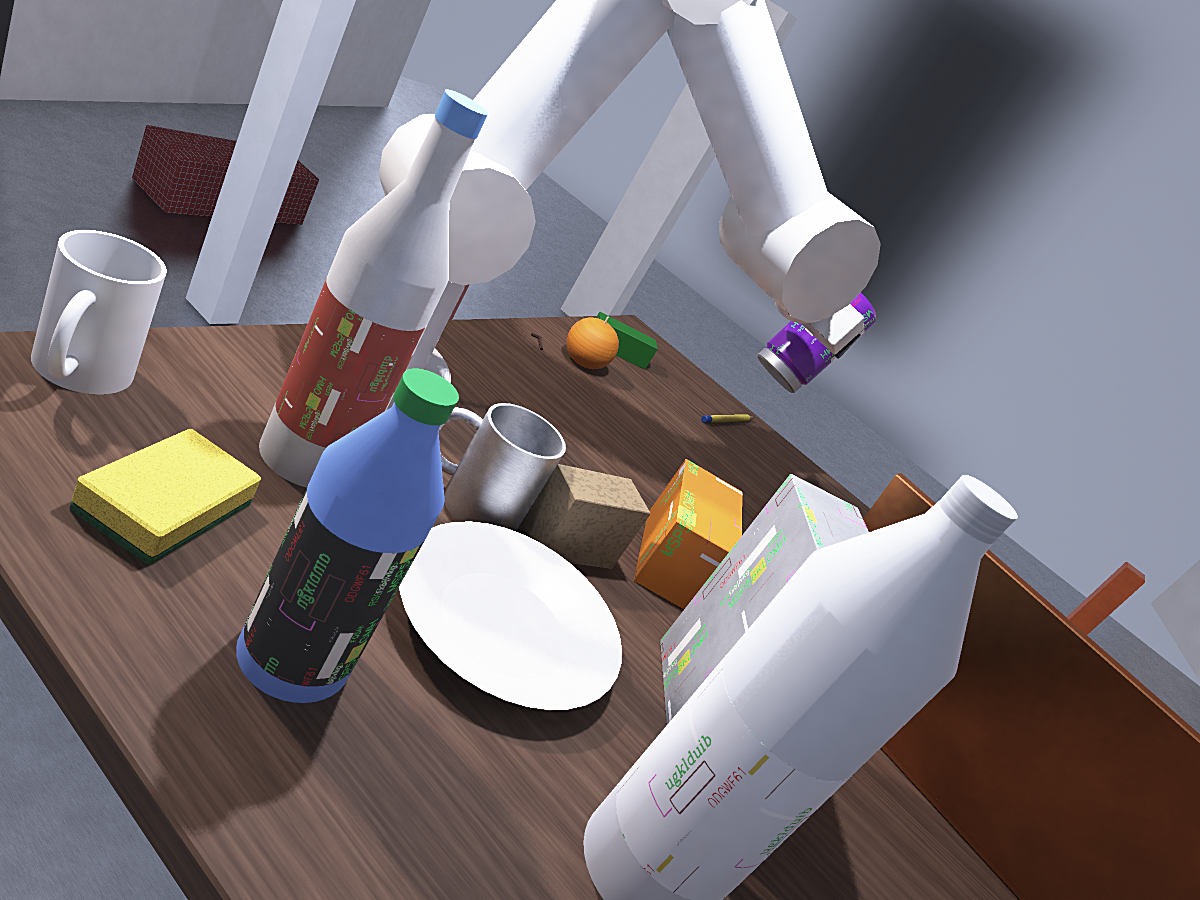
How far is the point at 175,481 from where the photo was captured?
21.48 inches

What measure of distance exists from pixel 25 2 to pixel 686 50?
3.081 m

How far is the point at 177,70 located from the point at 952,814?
4006 mm

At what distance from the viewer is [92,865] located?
1244 mm

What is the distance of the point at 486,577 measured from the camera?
66.4cm

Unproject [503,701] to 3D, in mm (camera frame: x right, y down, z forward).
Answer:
(-65, 170, 576)

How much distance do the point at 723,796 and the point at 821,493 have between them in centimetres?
26.4

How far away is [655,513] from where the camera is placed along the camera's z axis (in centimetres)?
84.5

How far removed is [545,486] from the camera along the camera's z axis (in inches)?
28.87

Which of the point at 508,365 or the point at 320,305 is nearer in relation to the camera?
the point at 320,305

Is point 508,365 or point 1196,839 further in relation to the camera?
point 508,365

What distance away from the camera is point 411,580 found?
59.8 centimetres

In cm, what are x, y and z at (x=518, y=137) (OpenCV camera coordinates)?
(-6.5, -25.0, 68.2)

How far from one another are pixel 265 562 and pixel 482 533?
0.564 ft

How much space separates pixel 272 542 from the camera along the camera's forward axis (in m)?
0.584

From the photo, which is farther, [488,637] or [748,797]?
[488,637]

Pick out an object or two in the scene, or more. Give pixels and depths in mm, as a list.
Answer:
- plate (512, 616): 643 mm
- mug (96, 312): 574 mm

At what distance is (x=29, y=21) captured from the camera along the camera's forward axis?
2.843 meters
